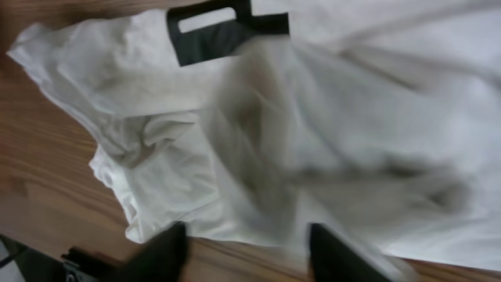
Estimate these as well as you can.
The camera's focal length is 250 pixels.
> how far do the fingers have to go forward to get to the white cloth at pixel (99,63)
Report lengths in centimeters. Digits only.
14.0
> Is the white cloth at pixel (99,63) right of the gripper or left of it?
left
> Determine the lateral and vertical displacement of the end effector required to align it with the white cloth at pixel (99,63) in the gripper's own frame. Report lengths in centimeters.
left: 12.2, up: 4.2
